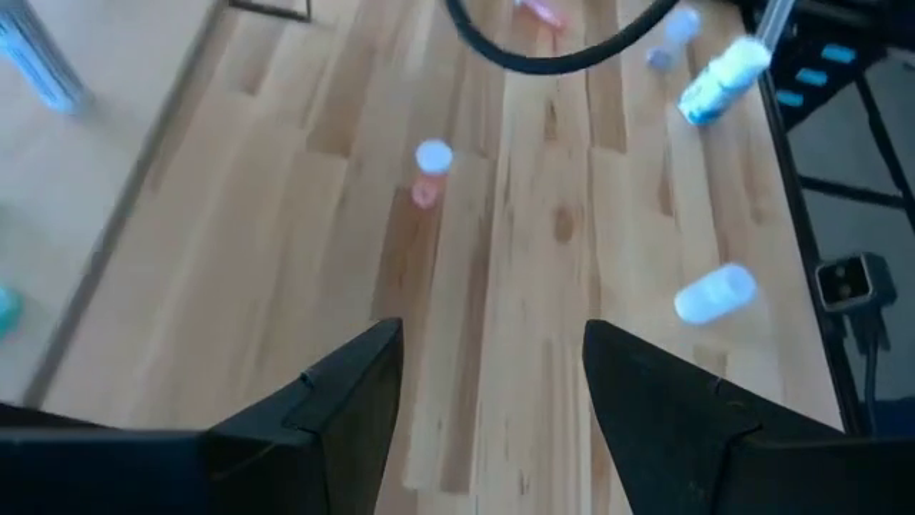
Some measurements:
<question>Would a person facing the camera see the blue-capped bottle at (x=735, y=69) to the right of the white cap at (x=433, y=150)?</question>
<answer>no</answer>
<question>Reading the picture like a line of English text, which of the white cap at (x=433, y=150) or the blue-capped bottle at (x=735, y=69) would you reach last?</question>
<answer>the blue-capped bottle</answer>
